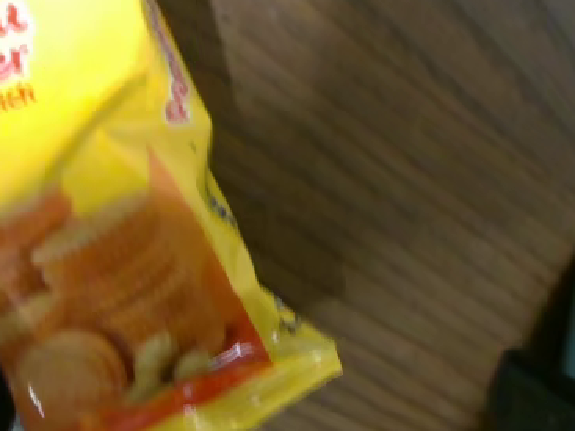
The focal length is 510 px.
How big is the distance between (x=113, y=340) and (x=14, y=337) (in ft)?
0.047

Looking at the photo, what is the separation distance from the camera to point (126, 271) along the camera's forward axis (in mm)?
76

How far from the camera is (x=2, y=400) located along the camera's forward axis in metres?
0.089

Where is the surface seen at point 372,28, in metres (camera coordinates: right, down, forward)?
(0.018, -0.041, 0.111)

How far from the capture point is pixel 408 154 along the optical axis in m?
0.120

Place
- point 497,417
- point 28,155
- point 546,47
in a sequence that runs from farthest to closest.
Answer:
point 546,47 > point 497,417 > point 28,155

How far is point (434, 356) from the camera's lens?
0.442ft

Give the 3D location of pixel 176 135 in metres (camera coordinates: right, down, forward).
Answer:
(-0.017, -0.012, 0.075)

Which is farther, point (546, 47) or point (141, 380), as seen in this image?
point (546, 47)

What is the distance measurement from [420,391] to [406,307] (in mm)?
24

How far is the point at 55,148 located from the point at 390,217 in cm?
7.9

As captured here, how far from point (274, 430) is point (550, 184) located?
0.093 m

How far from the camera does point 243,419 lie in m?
0.086

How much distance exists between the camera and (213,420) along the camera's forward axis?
8.4cm

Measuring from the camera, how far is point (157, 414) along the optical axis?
0.268 feet

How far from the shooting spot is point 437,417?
0.140m

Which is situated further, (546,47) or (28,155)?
(546,47)

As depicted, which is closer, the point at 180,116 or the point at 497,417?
the point at 180,116

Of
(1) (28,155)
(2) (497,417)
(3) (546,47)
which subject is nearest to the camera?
(1) (28,155)

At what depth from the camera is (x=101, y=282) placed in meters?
0.075

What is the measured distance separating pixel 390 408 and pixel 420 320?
0.080ft

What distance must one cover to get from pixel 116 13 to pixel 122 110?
0.013 metres

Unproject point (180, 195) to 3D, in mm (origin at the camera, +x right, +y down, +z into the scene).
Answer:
(-16, -3, 76)
